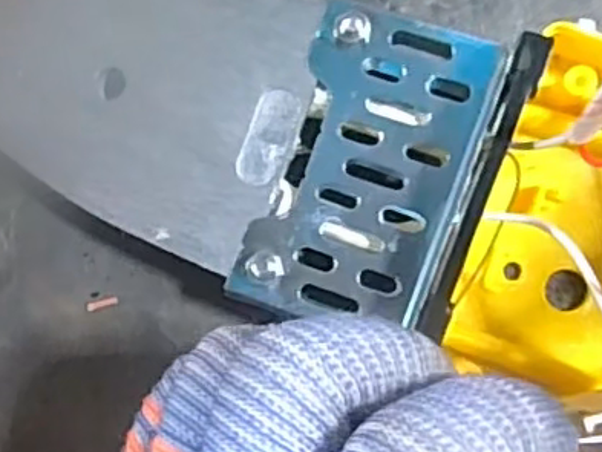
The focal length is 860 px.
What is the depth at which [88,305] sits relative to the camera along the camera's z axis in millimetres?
230

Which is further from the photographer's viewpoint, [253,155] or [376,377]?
[253,155]

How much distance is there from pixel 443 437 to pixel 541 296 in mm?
113

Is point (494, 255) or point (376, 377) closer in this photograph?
point (376, 377)

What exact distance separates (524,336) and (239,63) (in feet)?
0.333

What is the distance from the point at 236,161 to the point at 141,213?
27 mm

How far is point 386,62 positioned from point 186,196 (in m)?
0.058

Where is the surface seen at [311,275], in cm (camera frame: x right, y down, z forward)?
(0.2, 1.2, 21.2)

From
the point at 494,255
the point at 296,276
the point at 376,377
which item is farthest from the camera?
the point at 494,255

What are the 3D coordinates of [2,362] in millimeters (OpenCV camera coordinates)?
(-82, 37, 227)

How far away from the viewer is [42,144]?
218mm

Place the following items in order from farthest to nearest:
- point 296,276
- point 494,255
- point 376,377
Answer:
1. point 494,255
2. point 296,276
3. point 376,377

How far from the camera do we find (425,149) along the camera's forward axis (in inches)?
8.34

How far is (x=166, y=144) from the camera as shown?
0.216m

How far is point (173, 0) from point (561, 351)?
133mm

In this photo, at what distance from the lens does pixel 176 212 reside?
21.5 centimetres

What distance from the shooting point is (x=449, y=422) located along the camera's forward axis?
133 mm

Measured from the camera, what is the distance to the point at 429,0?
24.1 centimetres

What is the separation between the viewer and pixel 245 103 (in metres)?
0.214

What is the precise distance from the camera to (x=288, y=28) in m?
0.215

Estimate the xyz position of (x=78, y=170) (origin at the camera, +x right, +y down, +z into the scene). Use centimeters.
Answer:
(-5.7, -1.4, 21.6)

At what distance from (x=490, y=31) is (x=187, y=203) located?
9.4 centimetres
